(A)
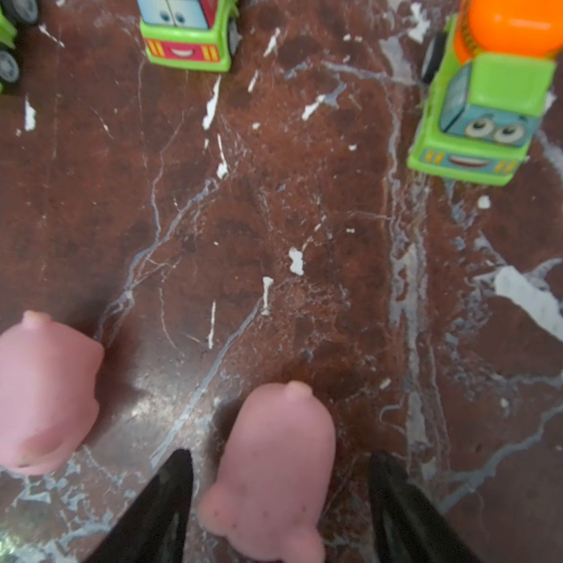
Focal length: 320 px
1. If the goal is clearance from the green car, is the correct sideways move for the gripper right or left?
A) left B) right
A
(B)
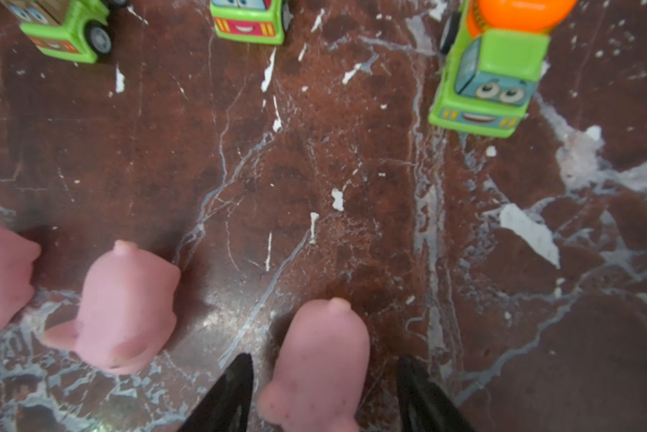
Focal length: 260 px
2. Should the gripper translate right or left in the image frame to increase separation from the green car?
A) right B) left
B
